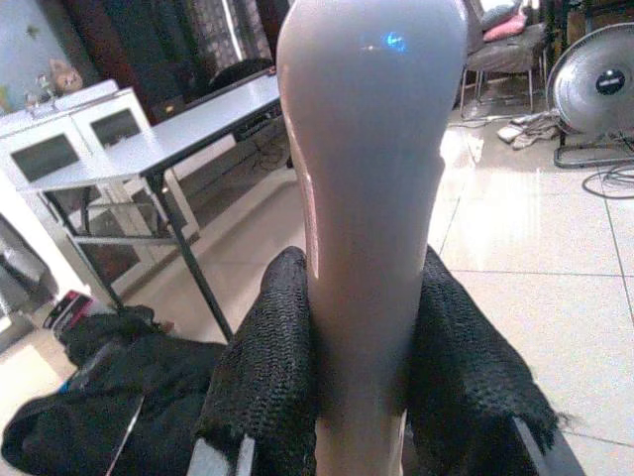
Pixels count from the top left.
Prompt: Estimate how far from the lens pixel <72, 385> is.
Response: approx. 1016 mm

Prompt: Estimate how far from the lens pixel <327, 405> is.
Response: approx. 71 mm

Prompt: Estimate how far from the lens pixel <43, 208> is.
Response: approx. 1565 mm

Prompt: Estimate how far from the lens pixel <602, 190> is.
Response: approx. 1500 mm

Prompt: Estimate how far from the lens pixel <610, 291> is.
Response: approx. 1088 mm

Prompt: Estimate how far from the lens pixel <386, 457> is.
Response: approx. 86 mm

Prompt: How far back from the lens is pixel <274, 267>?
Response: approx. 83 mm

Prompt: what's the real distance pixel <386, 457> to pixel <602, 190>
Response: approx. 1767 mm

